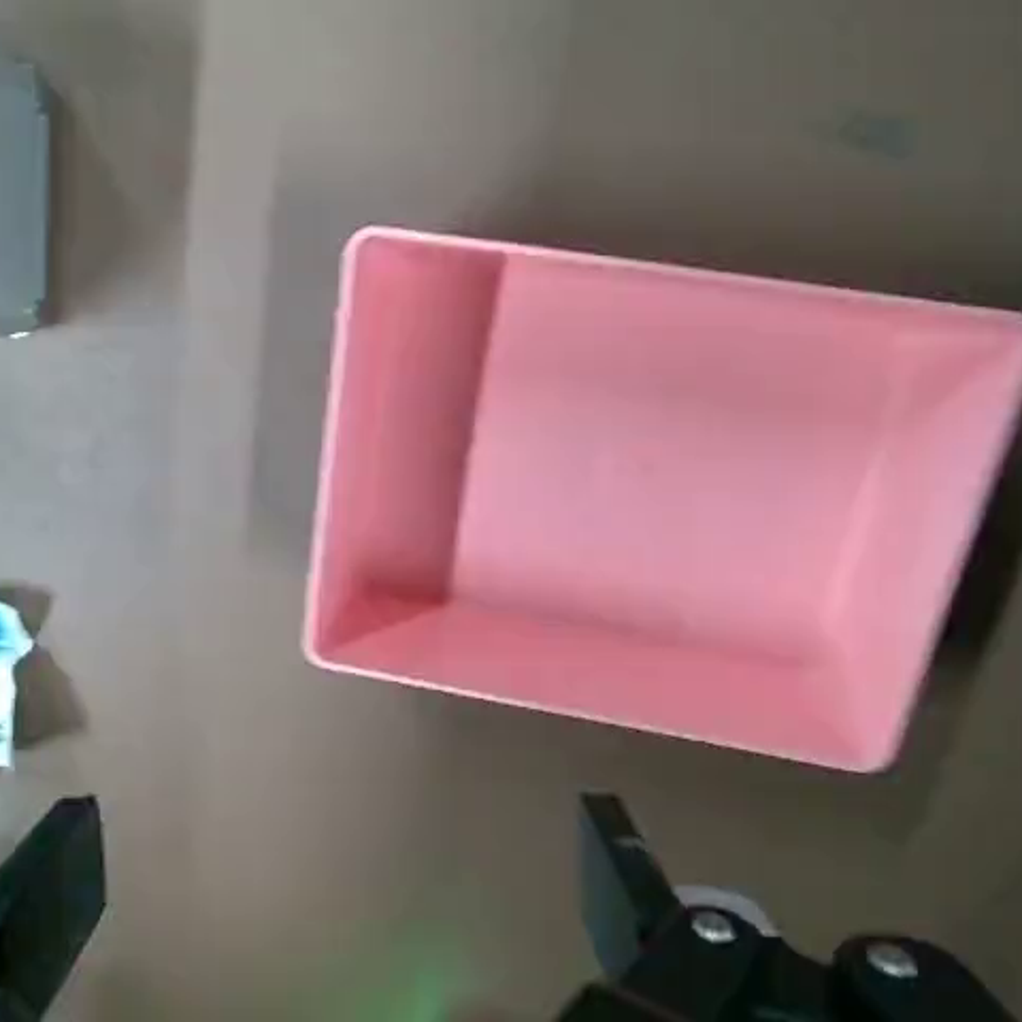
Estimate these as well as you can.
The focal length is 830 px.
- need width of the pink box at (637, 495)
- 32.2 cm.
